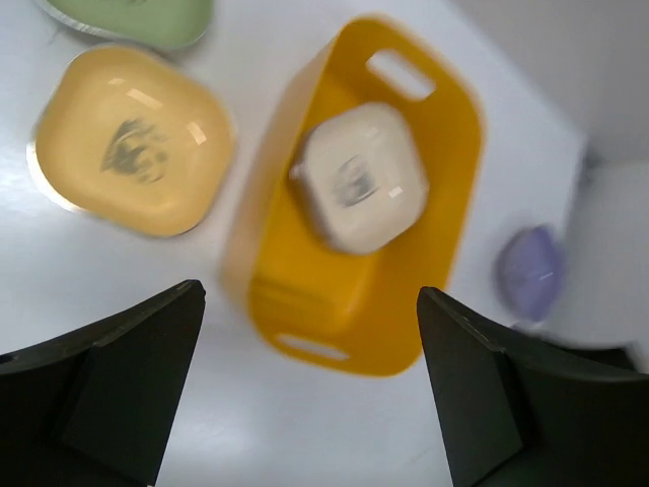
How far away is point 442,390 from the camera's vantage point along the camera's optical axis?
118mm

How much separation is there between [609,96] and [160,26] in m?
0.657

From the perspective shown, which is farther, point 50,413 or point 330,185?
point 330,185

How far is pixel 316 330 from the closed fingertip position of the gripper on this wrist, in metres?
0.336

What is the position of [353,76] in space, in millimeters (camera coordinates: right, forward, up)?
(31, 425, 183)

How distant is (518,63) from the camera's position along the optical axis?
2.046 feet

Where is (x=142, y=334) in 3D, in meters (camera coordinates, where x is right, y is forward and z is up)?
(-0.047, 0.102, -0.022)

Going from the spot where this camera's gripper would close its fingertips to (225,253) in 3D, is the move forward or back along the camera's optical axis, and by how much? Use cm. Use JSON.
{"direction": "forward", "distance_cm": 25.5}

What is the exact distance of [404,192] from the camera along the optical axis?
1.490 feet

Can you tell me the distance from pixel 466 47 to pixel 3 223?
630 mm

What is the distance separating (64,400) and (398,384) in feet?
1.739

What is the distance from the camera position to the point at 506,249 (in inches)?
26.73

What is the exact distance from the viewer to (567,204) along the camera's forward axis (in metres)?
0.788

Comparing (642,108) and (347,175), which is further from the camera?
(642,108)

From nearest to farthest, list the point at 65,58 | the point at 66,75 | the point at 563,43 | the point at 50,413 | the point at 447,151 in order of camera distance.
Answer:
the point at 50,413
the point at 66,75
the point at 65,58
the point at 447,151
the point at 563,43

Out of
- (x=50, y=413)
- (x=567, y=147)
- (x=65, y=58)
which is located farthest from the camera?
(x=567, y=147)

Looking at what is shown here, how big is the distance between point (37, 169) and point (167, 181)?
0.338 ft

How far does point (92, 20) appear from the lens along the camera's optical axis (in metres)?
0.339

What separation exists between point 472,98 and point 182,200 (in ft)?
1.023

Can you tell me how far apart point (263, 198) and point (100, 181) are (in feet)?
0.489

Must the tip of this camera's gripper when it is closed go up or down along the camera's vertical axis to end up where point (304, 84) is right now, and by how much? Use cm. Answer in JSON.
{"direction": "up", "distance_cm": 16.6}

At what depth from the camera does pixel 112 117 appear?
35.0cm

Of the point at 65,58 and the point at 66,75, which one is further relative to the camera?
the point at 65,58

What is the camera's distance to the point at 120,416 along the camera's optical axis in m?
0.092

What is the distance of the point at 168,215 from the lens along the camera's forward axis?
1.239 feet

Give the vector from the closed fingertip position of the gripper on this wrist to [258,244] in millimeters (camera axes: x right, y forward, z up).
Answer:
(-45, 160, 19)

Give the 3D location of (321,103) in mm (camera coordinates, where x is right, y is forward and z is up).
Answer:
(-3, 462, 166)
